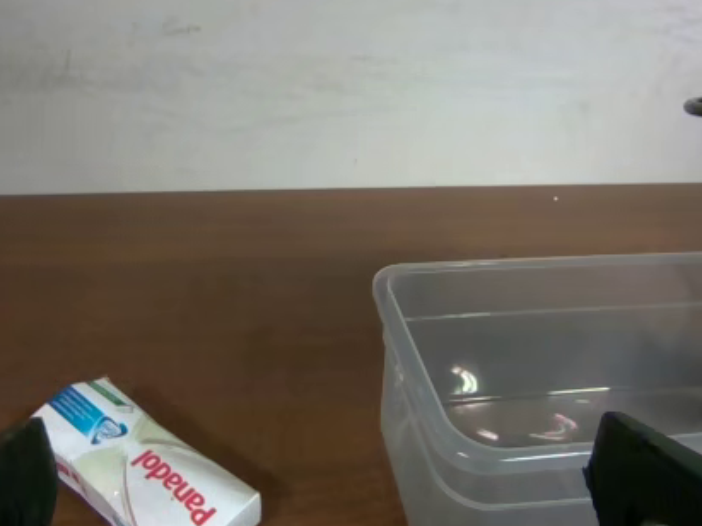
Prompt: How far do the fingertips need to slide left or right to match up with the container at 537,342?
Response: right: 12.4 cm

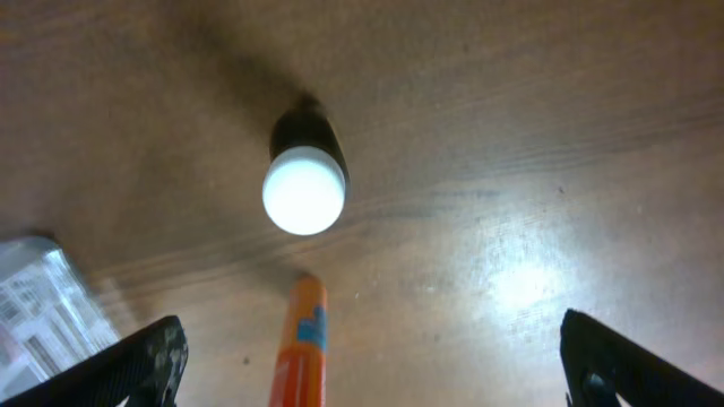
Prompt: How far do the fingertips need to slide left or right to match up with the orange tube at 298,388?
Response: left: 2.9 cm

